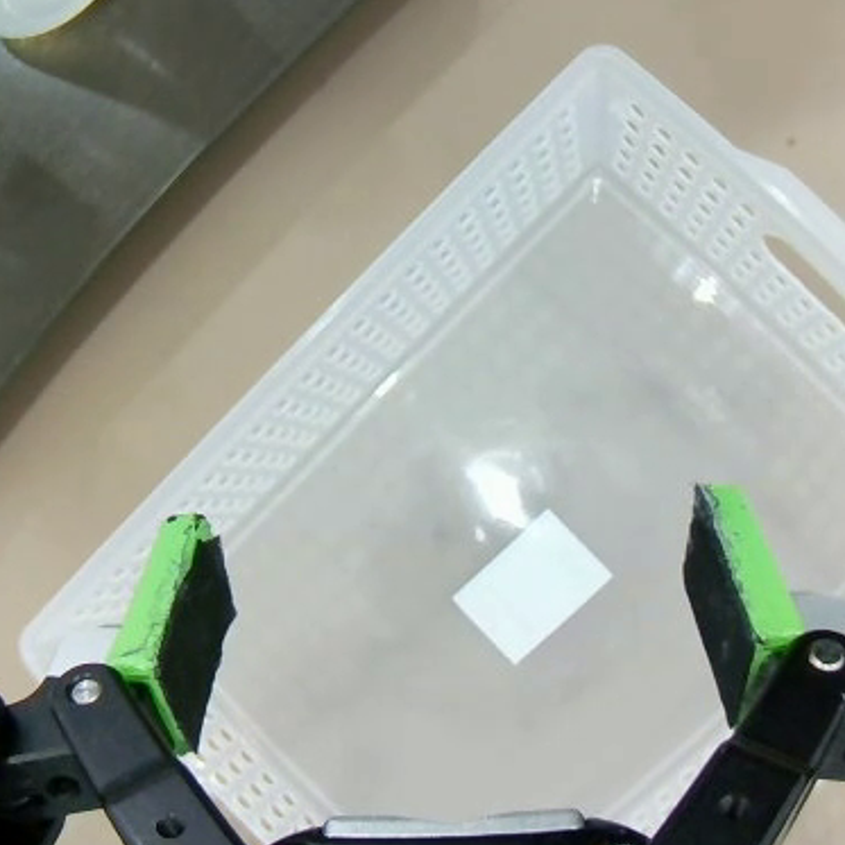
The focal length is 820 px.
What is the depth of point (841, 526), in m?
0.284
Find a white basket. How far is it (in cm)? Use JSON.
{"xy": [585, 325], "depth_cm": 30.9}
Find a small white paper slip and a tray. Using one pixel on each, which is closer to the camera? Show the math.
Small white paper slip: pixel (540, 583), depth ≈ 29.9 cm
Tray: pixel (62, 130), depth ≈ 35.5 cm
Compare the depths: 29.9 < 35.5
Answer: small white paper slip
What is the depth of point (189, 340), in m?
0.336
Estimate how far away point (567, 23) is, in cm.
32.9
